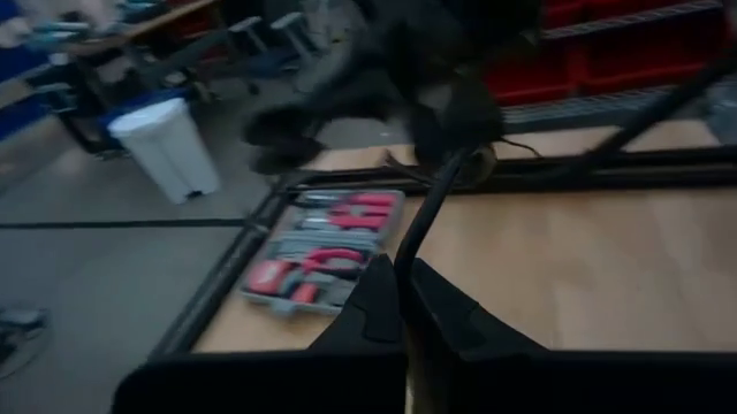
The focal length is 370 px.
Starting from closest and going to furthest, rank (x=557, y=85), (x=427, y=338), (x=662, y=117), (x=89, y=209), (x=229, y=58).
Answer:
1. (x=427, y=338)
2. (x=662, y=117)
3. (x=557, y=85)
4. (x=89, y=209)
5. (x=229, y=58)

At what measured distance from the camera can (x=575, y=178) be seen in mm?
563

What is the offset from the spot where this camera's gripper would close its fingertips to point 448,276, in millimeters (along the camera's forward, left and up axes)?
(397, -95, -72)

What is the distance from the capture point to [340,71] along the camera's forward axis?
0.980 ft

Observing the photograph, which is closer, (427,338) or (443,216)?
(427,338)

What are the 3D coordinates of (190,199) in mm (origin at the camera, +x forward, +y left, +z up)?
(2625, 1276, 74)

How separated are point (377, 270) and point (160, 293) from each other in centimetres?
215.1

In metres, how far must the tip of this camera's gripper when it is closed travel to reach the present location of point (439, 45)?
0.210

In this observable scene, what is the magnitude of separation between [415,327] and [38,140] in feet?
20.516

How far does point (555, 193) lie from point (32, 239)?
11.877 ft

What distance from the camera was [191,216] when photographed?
243.3 cm

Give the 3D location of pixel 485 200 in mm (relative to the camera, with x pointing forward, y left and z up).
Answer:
(604, -185, 15)

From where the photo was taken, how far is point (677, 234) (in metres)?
0.461

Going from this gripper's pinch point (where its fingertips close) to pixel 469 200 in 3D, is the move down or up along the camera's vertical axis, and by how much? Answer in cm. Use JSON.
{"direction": "up", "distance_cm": 3.4}

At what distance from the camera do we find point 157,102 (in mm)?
2475

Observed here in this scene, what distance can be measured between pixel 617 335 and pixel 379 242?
0.317m

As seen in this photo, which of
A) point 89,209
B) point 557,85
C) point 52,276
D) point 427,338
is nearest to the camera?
point 427,338

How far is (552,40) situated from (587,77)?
0.243m

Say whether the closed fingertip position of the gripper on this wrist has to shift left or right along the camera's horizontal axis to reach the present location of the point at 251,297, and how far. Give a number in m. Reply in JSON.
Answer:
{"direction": "left", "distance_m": 0.185}

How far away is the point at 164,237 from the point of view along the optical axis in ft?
7.646

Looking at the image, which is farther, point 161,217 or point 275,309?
point 161,217

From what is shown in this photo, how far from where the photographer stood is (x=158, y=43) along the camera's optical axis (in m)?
3.422

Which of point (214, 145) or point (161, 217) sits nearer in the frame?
point (161, 217)

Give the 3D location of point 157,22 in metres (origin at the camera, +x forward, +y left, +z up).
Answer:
(3.179, 1.843, 1.618)

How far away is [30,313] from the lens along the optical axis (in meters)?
2.007

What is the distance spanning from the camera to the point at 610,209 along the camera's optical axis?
521mm

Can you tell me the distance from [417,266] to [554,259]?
448 mm
